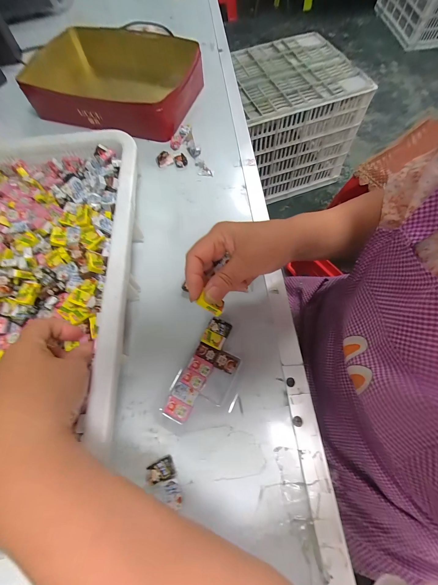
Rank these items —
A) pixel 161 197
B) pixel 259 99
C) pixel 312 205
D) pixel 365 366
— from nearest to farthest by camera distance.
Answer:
1. pixel 365 366
2. pixel 161 197
3. pixel 259 99
4. pixel 312 205

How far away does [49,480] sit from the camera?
0.438ft

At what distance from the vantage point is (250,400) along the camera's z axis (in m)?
0.270

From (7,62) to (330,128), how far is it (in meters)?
1.045

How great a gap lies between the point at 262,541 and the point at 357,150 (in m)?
1.776

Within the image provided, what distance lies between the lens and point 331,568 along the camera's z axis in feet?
0.688

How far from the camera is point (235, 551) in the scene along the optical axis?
145 mm

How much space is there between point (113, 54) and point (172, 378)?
679 mm

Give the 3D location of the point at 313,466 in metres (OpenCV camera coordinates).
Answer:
(0.092, 0.171, 0.240)

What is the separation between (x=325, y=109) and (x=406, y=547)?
116.8 cm

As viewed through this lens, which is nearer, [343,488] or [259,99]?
[343,488]

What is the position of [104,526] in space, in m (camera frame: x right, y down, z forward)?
(-0.058, 0.119, 0.124)

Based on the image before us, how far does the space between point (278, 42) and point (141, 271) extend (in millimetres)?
1348

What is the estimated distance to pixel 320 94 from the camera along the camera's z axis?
3.000 feet

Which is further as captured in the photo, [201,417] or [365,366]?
[201,417]

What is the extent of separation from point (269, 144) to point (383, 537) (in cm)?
110.3

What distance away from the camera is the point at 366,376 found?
205 millimetres

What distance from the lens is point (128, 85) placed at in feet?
1.711

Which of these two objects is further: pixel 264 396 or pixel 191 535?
pixel 264 396

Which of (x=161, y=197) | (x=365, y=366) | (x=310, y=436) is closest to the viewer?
(x=365, y=366)

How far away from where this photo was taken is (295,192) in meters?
1.232

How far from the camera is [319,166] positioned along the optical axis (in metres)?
1.154

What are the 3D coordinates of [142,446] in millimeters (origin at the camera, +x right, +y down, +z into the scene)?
(-81, 161, 257)
